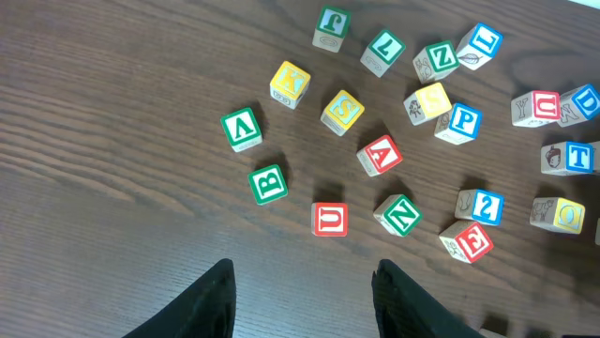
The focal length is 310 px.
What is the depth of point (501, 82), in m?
0.347
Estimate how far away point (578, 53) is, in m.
0.360
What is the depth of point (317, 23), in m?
0.337
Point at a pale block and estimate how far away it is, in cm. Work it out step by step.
Position in the image: (480, 43)
Opposite edges: (463, 38), (494, 56)
Apparent size = sqrt((494 - 463)**2 + (56 - 38)**2) = 36 px
Physical size ~ 3.7 cm
Depth = focal length * physical size / apparent size = 310 * 3.7 / 36 = 31.9 cm
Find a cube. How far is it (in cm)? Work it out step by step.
Position in the image: (291, 80)
Opposite edges: (279, 101), (299, 69)
Apparent size = sqrt((299 - 279)**2 + (101 - 69)**2) = 38 px
Physical size ~ 3.7 cm
Depth = focal length * physical size / apparent size = 310 * 3.7 / 38 = 30.2 cm
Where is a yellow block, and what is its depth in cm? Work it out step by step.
Position in the image: (344, 109)
Opposite edges: (332, 99), (356, 119)
Apparent size = sqrt((356 - 332)**2 + (119 - 99)**2) = 31 px
Physical size ~ 3.0 cm
Depth = focal length * physical size / apparent size = 310 * 3.0 / 31 = 30.0 cm
